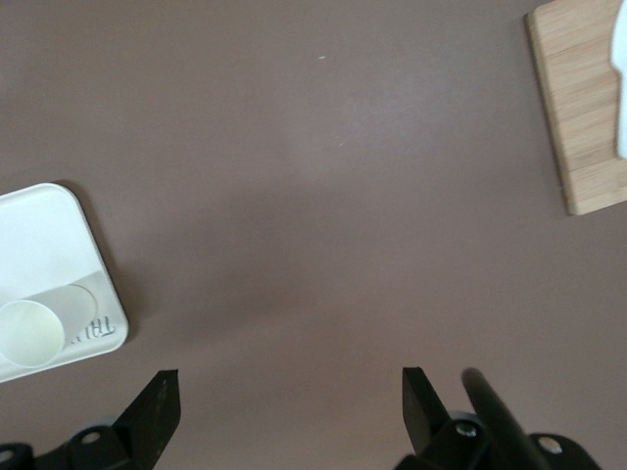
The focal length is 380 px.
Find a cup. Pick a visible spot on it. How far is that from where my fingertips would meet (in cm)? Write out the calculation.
Where the fingertips would meet: pixel (290, 374), depth ≈ 16.4 cm
Cup: pixel (40, 323), depth ≈ 42.1 cm
Ahead = object depth − fingertip depth = 42.1 − 16.4 = 25.7 cm
Right of the fingertips ≈ -29.7 cm
Down from the fingertips ≈ 3.8 cm
Total distance = √(ahead² + right² + down²) = √(25.7² + (-29.7)² + 3.8²) = 39.5 cm
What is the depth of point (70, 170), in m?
0.45
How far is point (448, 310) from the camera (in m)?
0.48
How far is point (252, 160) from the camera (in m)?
0.45
